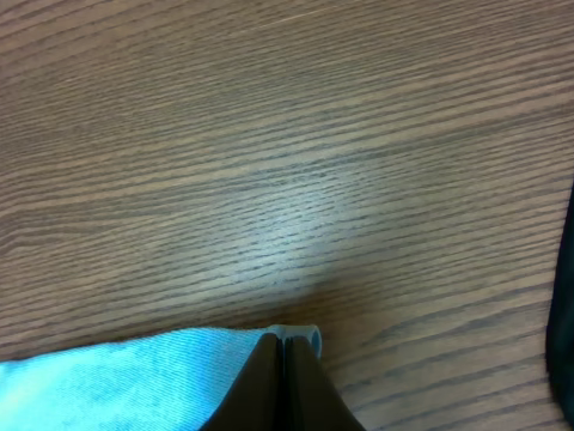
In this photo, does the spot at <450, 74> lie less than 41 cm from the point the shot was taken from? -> yes
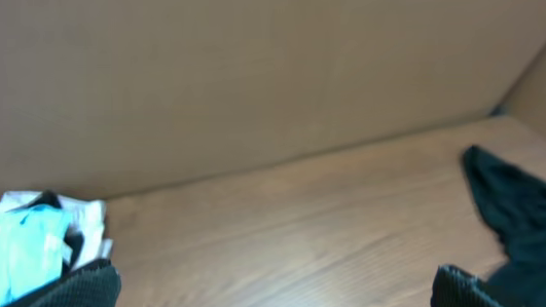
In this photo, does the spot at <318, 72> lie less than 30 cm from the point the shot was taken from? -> no
